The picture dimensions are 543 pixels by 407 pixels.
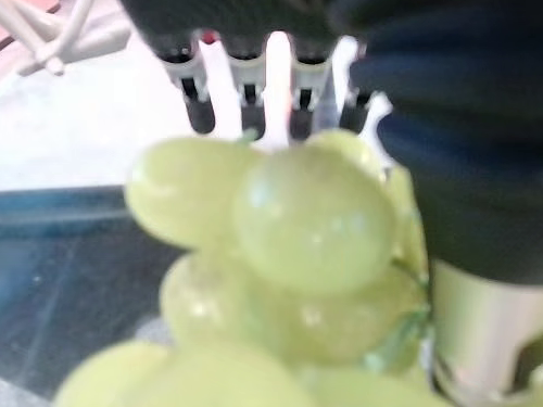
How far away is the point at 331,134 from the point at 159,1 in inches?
2.37

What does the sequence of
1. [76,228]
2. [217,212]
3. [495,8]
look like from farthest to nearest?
[76,228] > [217,212] > [495,8]

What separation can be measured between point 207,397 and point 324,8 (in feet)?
0.251

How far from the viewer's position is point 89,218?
0.634ft

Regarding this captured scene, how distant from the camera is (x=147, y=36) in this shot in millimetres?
88

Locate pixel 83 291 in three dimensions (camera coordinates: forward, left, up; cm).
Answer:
(17.6, 9.6, -4.5)

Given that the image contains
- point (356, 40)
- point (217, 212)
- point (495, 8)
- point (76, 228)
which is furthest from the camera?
point (76, 228)

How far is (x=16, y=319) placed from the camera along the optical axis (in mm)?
168

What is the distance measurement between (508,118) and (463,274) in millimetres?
28

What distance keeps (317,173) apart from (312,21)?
1.43 inches

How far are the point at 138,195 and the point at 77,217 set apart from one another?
11.6 cm

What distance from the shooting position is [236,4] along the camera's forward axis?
0.250 ft

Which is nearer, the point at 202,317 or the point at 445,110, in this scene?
the point at 445,110

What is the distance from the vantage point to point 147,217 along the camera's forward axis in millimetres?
102

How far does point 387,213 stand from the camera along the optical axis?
81mm

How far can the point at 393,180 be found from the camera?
96 mm

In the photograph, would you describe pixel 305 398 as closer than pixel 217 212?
Yes

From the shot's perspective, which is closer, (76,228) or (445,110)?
(445,110)

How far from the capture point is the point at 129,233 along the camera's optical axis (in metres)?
0.191

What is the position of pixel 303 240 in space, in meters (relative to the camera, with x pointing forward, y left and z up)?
(0.075, -0.007, -0.008)

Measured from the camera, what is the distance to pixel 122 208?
0.635 ft

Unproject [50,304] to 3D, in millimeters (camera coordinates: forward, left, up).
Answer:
(172, 110, -50)
